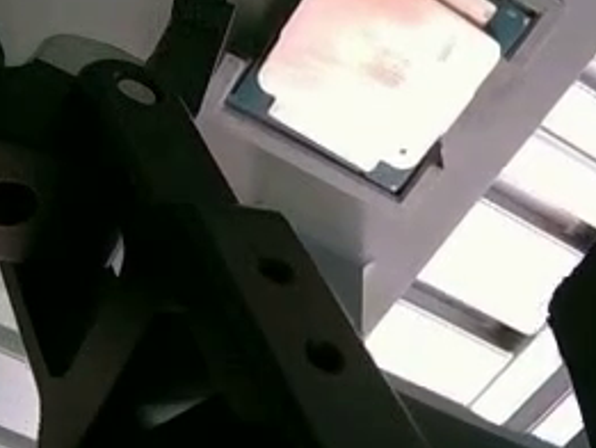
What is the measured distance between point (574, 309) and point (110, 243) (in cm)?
7.7

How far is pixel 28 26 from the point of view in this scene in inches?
8.41

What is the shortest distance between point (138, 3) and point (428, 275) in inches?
4.23

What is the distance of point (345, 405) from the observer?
75 millimetres

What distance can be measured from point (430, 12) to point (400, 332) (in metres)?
0.109

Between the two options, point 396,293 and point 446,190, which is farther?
point 396,293

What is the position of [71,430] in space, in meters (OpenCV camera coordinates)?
(-0.025, 0.023, 0.104)

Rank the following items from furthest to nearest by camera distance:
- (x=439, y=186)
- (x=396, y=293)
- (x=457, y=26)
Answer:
(x=396, y=293)
(x=439, y=186)
(x=457, y=26)

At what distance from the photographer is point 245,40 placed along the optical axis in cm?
21.1

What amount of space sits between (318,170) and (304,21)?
38 mm

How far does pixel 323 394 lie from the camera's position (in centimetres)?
7.5

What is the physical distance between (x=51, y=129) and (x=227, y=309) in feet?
0.118

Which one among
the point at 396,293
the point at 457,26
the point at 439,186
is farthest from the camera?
the point at 396,293

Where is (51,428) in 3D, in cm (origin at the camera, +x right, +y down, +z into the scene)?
(-2.8, 2.4, 10.7)

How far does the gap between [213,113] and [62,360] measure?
4.28 inches

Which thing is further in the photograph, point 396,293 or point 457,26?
point 396,293

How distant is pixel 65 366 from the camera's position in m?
0.108

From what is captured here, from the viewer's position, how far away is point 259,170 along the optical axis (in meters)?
0.230

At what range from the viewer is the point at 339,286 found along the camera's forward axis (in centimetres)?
23.0

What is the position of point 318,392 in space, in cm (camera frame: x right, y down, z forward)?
(0.2, 1.4, 7.5)

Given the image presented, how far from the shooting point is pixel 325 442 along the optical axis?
7.0 cm

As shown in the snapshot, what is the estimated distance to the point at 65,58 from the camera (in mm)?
114
